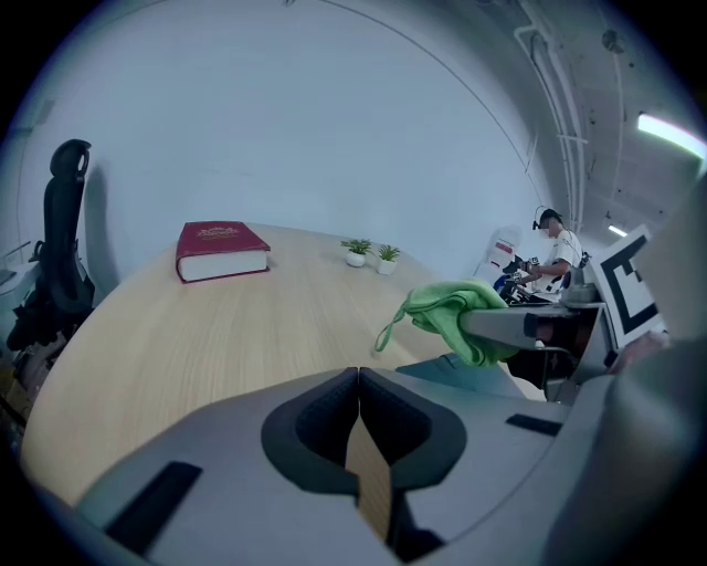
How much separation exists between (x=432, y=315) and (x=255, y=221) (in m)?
0.873

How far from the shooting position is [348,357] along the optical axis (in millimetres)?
205

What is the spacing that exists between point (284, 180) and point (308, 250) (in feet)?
1.482

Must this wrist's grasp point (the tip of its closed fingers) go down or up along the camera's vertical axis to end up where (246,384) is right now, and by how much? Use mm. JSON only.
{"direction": "down", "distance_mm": 48}

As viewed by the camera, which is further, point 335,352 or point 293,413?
point 335,352

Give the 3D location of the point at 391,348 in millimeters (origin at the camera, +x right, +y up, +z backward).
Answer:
(54, -99, -239)

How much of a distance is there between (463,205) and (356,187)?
37.15 inches

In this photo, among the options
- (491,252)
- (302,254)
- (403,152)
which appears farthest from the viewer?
(491,252)

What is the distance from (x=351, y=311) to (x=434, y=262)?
48.86 inches

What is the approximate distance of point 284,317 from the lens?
237 mm

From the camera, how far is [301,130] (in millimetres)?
605

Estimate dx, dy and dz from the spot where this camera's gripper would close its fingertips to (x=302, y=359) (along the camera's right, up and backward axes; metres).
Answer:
(-0.071, -0.038, -0.073)

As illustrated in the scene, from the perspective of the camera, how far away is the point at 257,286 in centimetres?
28.3

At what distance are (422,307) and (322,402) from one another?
0.452 ft

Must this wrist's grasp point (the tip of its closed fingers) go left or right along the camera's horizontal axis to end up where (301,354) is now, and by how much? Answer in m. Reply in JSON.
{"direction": "left", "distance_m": 0.075}

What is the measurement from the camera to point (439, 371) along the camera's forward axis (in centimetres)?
19.0

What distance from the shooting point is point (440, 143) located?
846mm

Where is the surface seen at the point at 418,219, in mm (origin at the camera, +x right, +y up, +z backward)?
(428, 436, -1063)

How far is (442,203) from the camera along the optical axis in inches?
42.37

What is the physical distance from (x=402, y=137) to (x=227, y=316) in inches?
45.25

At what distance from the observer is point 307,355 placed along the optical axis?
0.191 metres

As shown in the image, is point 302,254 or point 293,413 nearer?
point 293,413

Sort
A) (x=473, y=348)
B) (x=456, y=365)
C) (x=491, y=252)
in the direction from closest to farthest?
1. (x=473, y=348)
2. (x=456, y=365)
3. (x=491, y=252)

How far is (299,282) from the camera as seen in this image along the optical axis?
0.340 m

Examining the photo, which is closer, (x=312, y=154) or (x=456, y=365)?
(x=456, y=365)

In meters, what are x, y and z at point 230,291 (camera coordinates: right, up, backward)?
(-0.213, -0.014, -0.246)

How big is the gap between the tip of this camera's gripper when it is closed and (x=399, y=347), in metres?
0.155
